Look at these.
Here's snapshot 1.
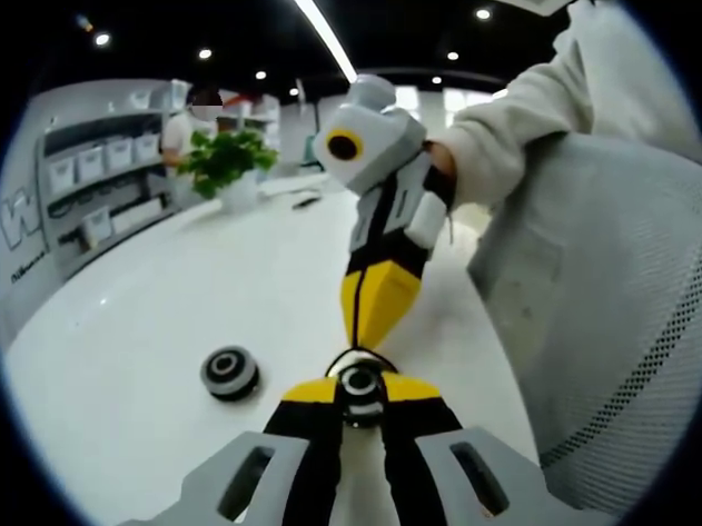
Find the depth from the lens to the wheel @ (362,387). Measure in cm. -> around 12.0 cm
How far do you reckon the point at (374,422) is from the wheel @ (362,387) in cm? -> around 2.2 cm
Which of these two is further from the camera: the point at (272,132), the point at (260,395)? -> the point at (272,132)
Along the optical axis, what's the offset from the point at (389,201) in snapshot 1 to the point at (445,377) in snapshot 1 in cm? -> around -4.1 cm
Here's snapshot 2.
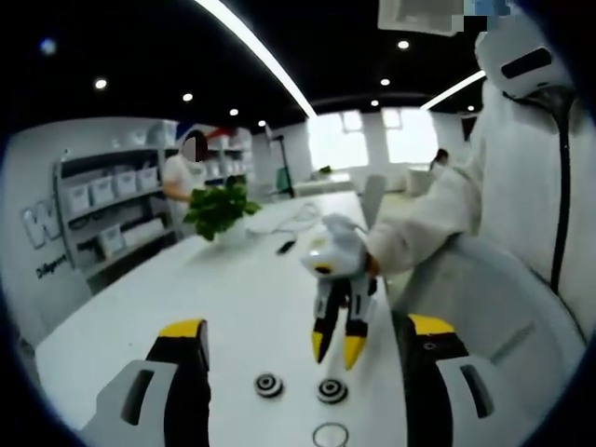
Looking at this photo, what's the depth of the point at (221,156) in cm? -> around 333.0 cm
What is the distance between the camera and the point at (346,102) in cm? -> around 458.1 cm
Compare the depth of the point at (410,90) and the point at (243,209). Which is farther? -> the point at (410,90)
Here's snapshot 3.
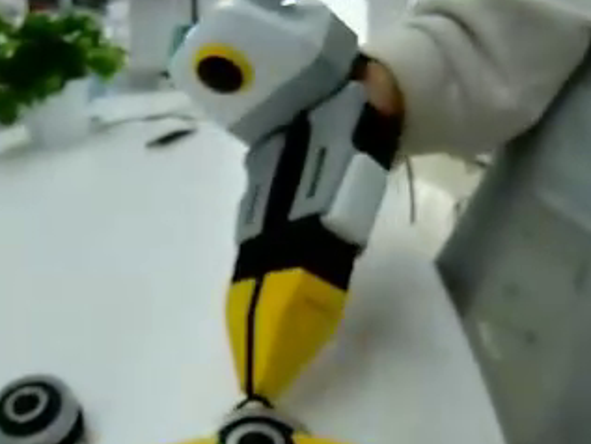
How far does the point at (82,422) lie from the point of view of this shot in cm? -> around 12.9 cm
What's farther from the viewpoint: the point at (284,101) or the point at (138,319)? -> the point at (138,319)
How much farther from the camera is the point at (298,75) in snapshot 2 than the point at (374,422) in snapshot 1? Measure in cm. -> 296.5 cm
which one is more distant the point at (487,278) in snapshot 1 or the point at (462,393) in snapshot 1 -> the point at (487,278) in snapshot 1
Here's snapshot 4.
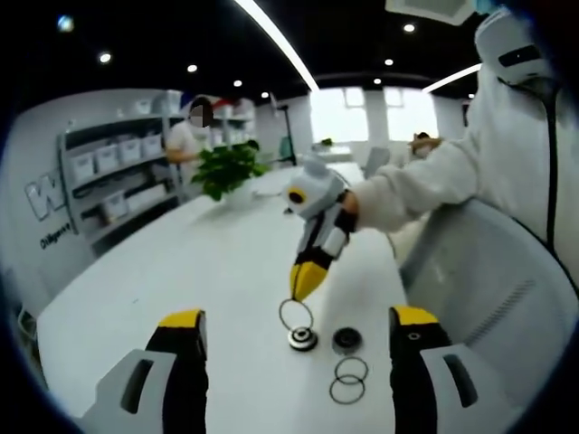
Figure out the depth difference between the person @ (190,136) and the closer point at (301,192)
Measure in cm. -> around 100.5 cm
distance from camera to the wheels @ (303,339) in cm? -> around 23.0 cm
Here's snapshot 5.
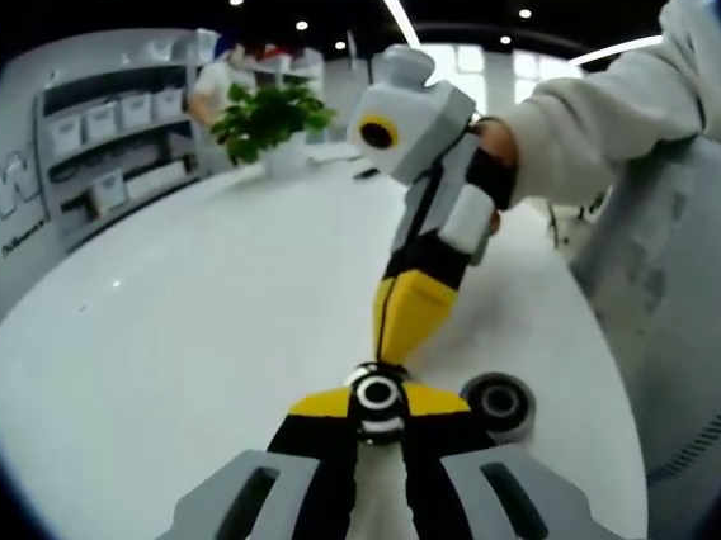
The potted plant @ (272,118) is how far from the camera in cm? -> around 60.3 cm
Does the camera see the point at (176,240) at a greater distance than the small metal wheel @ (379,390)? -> yep
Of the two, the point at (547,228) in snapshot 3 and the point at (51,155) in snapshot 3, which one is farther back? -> the point at (51,155) in snapshot 3
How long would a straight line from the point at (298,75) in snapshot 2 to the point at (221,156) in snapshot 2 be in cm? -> around 223.0 cm
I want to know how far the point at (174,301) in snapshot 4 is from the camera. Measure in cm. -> around 33.9 cm
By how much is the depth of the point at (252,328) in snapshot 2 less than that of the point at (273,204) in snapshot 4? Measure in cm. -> 49.1 cm
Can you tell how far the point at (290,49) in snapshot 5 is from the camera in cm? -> around 297.1 cm
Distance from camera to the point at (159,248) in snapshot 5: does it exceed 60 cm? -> nope
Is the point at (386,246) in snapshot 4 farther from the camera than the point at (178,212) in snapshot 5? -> nope
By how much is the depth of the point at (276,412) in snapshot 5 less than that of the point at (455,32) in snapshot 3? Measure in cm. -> 6.7 cm
